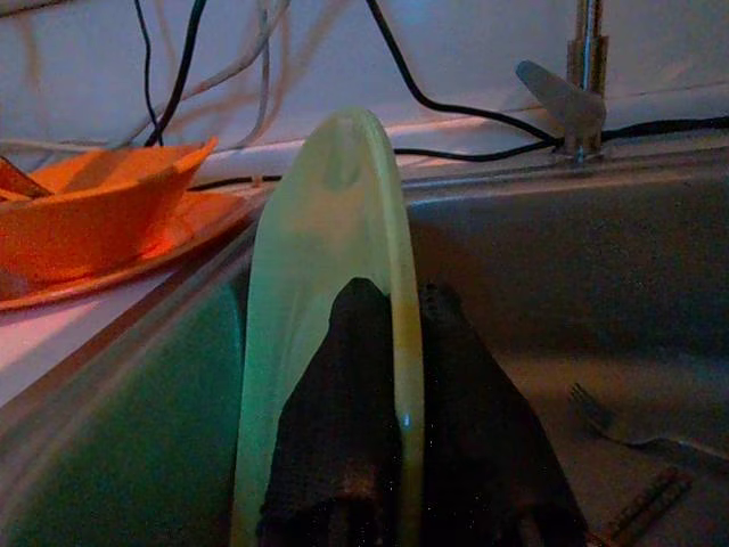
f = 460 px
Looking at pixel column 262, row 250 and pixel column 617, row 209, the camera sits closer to pixel column 262, row 250.
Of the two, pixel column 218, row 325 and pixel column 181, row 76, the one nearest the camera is pixel column 218, row 325.
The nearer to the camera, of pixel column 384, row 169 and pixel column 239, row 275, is pixel column 384, row 169.
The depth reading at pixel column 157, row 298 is 256 millimeters.
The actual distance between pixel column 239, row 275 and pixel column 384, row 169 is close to 211 millimeters.
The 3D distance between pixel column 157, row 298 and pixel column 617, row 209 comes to 321 millimeters.
